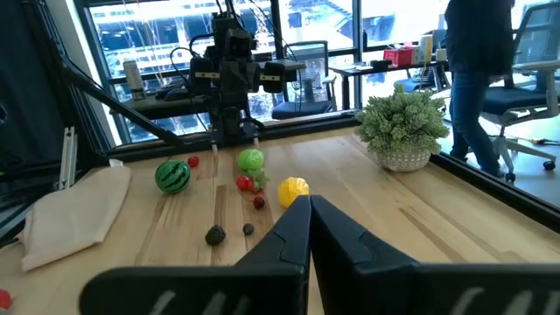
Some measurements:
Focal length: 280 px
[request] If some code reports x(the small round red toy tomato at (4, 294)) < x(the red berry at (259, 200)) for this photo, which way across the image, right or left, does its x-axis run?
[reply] right
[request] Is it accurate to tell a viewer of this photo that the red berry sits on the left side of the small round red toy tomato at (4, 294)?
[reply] no
